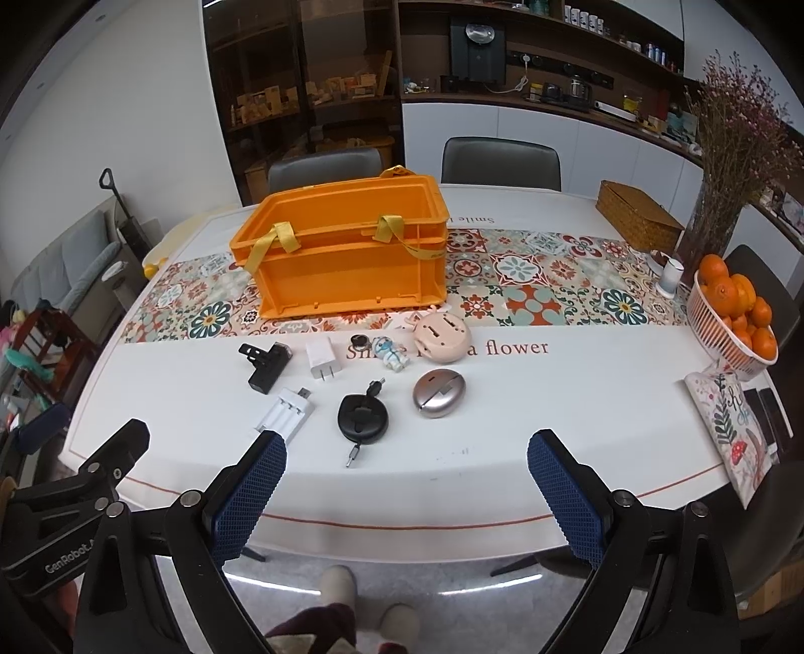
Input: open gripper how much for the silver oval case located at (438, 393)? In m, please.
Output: 0.062 metres
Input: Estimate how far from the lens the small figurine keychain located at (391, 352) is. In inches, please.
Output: 15.0 inches
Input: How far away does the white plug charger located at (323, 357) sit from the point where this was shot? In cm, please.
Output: 37.6 centimetres
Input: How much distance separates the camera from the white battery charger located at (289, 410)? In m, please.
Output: 0.346 metres
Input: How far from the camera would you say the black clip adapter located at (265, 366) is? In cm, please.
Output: 36.7 centimetres
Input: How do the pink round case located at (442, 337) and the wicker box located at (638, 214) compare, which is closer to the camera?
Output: The pink round case
